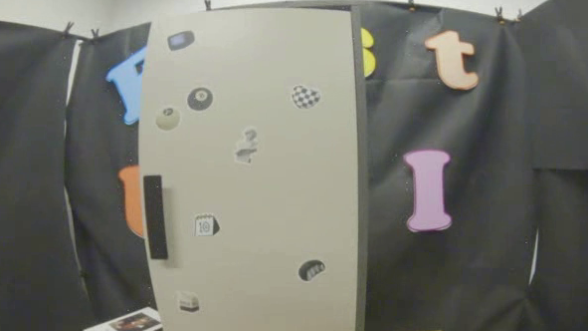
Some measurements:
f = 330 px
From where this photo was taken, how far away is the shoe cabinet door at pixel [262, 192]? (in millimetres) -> 508 millimetres.
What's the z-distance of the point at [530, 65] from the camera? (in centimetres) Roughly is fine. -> 94 centimetres.
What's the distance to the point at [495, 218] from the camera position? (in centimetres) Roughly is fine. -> 98 centimetres.
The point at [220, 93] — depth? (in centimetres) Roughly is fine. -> 52 centimetres.
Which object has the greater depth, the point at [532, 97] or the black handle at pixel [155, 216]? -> The point at [532, 97].
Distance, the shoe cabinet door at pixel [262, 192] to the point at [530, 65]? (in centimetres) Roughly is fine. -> 114 centimetres.
